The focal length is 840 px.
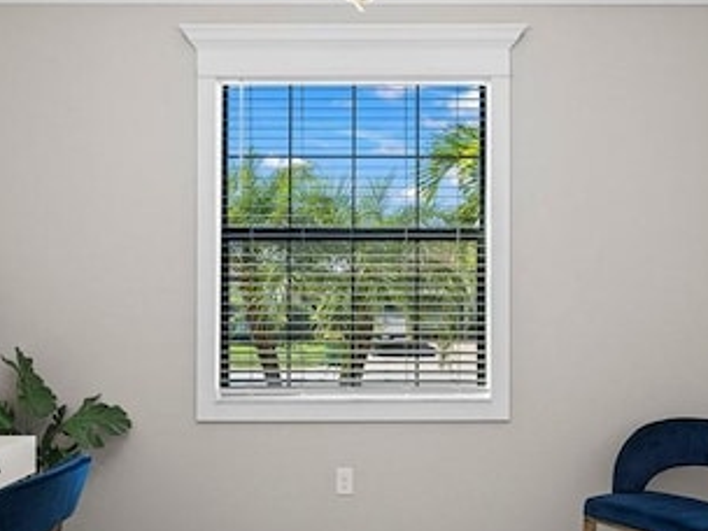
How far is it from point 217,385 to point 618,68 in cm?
231

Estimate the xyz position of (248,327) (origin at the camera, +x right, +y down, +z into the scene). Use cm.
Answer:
(-49, 29, 385)

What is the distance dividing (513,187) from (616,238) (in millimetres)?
516

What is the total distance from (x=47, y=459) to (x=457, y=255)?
2.03m

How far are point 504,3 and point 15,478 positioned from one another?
2.90 meters

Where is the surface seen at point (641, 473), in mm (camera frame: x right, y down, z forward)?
(1220, 889, 3561)

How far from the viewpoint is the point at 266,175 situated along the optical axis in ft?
12.8

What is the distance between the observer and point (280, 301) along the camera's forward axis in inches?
153

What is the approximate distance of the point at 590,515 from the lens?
3353 millimetres

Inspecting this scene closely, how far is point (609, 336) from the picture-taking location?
12.6 ft

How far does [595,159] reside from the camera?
12.7ft

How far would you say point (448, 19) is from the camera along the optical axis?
3.89m

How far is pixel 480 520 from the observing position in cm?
377

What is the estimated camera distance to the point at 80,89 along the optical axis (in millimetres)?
3820

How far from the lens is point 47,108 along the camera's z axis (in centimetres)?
381

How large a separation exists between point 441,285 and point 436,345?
28 cm

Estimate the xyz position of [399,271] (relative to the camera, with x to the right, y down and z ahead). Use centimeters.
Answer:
(21, 3, 390)

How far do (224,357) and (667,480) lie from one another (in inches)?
82.3
